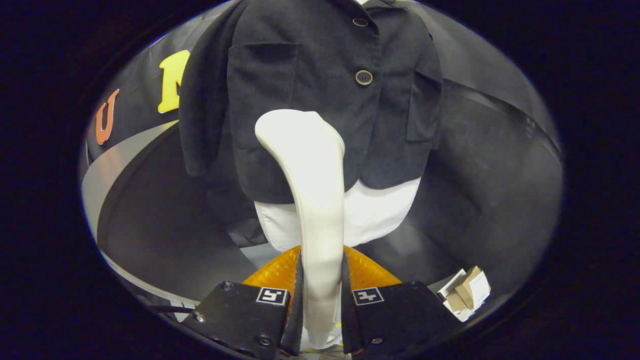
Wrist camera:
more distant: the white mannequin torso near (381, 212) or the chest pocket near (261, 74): The white mannequin torso.
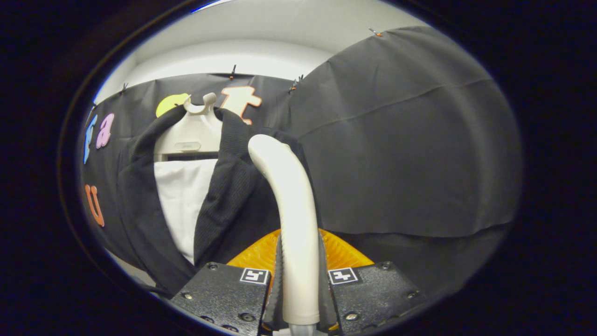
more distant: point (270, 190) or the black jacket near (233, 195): Point (270, 190).
